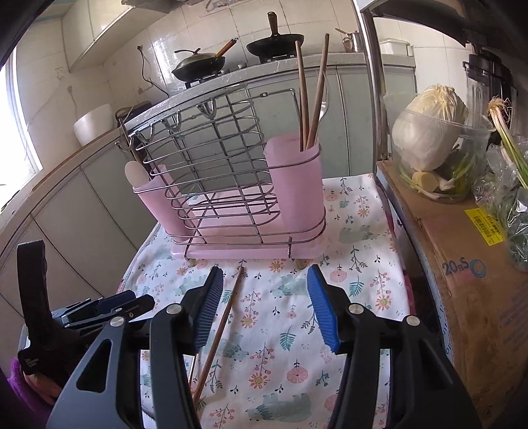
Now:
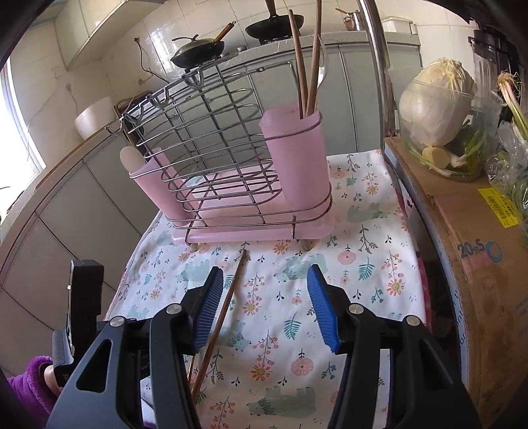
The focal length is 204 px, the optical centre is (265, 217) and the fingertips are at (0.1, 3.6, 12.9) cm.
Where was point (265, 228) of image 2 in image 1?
[262, 248]
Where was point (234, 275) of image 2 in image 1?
[232, 291]
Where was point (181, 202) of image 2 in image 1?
[183, 219]
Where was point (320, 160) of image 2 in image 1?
[317, 187]
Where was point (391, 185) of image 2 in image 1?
[382, 208]
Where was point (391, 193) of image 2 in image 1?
[381, 215]
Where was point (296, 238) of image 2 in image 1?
[291, 257]
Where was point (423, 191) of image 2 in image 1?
[411, 213]
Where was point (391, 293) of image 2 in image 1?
[379, 308]
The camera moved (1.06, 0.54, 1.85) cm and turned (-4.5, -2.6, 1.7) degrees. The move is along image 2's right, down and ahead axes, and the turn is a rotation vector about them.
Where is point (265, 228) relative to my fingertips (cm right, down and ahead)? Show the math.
In image 1: (262, 248)
Lens distortion: small
With the camera's turn undone = (262, 248) rotated by (4.5, 2.6, -1.7) degrees = (272, 232)
Disparity in x = 272 - 265 = 7 px, too small to triangulate
Depth ≈ 26.6 cm
Right of the camera = (x - centre x) * depth / focal length = (265 - 265) * 26.6 / 204 = 0.0 cm
Down from the camera = (y - centre y) * depth / focal length = (228 - 217) * 26.6 / 204 = 1.4 cm
From the fingertips = (right, down, depth) - fingertips = (0.0, 1.4, 26.6) - (0.1, 3.6, 12.9) = (-0.1, -2.2, 13.7) cm
Would the fingertips close on that exact spot? no
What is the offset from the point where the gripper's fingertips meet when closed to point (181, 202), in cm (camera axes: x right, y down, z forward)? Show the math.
In image 1: (183, 219)
Lens distortion: too large to triangulate
Depth ≈ 29.4 cm
Right of the camera ≈ -12.9 cm
Down from the camera ≈ -2.3 cm
From the fingertips = (right, down, depth) - fingertips = (-12.9, -2.3, 29.4) - (0.1, 3.6, 12.9) = (-13.0, -5.9, 16.5) cm
Would the fingertips close on that exact spot? no
